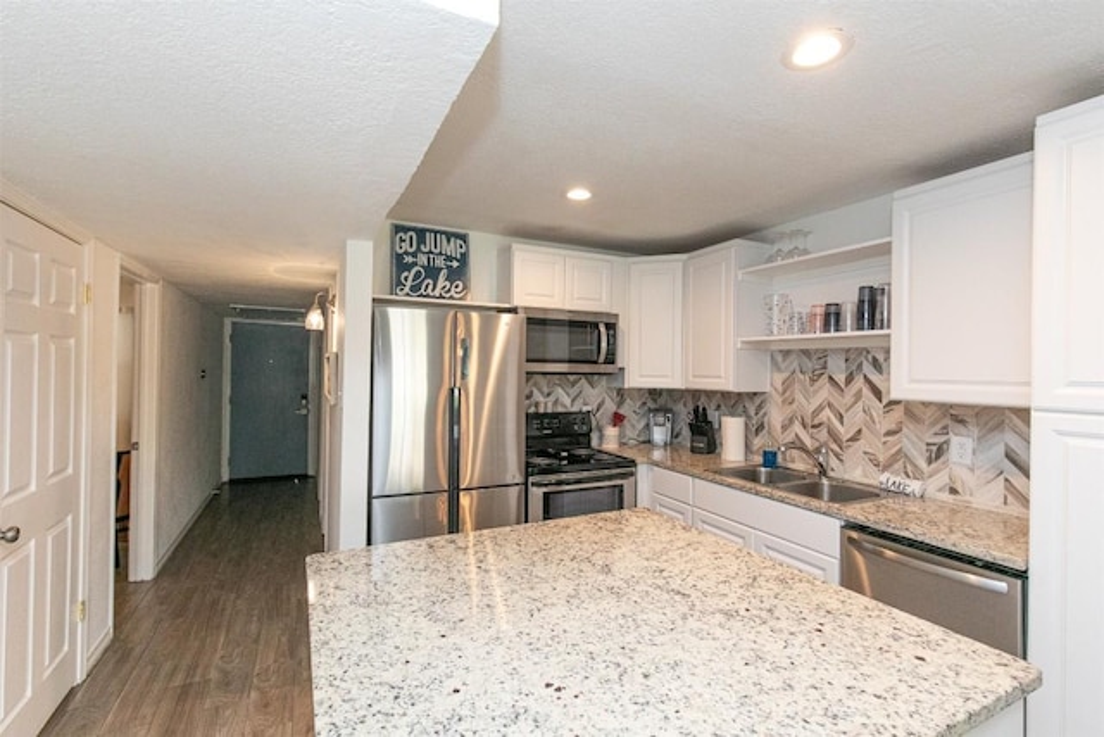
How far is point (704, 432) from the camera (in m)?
3.736
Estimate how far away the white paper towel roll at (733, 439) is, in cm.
345.7
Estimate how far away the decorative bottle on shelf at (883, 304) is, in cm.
257.2
